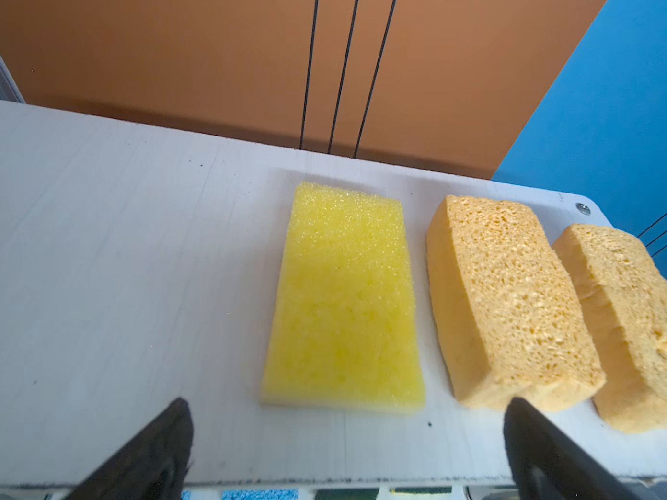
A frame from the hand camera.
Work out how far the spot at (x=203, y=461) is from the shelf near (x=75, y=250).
around 118 millimeters
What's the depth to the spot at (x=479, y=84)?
around 351 millimeters
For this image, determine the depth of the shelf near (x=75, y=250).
around 170 millimeters
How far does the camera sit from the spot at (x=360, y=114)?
around 385 millimeters
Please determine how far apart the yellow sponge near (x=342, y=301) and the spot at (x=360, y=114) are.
around 294 millimeters
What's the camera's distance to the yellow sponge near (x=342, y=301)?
around 153 millimeters
